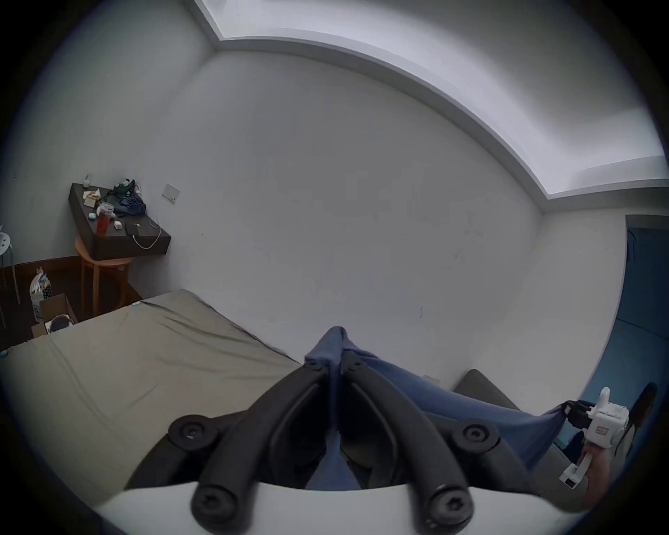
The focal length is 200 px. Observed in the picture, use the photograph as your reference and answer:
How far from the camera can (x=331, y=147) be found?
974 millimetres

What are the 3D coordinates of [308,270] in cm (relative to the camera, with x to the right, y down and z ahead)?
(-14.0, 1.4, 104.4)

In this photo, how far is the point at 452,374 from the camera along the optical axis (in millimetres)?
1106

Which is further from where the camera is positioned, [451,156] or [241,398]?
[451,156]

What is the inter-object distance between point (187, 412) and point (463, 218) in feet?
5.236

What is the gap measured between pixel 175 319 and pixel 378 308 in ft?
3.578

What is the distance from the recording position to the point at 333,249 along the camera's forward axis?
3.384ft

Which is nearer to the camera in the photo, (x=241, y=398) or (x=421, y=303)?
(x=241, y=398)

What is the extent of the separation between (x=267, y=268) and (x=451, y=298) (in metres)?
1.082

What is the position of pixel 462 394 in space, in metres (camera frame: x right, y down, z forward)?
(0.895, 0.887, 1.013)

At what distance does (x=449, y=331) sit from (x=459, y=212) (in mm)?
732

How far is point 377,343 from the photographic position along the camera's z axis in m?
1.081

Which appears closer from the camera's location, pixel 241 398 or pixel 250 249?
pixel 241 398

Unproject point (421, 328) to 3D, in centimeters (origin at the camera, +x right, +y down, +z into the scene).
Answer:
(51.3, 36.2, 107.1)

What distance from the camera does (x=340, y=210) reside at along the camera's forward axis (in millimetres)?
1011

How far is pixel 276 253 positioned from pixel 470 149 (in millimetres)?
1400

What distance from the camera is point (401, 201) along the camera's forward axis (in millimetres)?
1000

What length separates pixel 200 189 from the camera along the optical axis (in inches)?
39.40

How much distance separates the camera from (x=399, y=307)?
105.8 centimetres

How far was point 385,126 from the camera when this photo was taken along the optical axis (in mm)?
954

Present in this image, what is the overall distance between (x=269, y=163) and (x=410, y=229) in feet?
2.865
